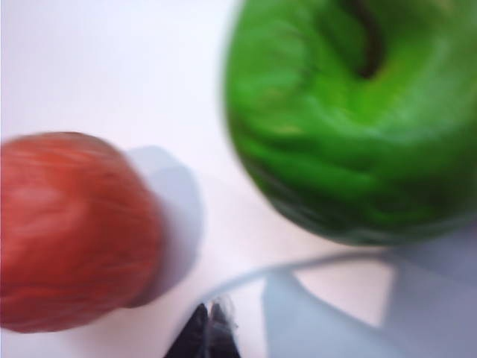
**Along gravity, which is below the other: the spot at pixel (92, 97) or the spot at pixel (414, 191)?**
the spot at pixel (92, 97)

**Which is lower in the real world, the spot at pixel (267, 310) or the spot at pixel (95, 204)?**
the spot at pixel (267, 310)

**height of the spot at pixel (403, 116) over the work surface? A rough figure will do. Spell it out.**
seven centimetres

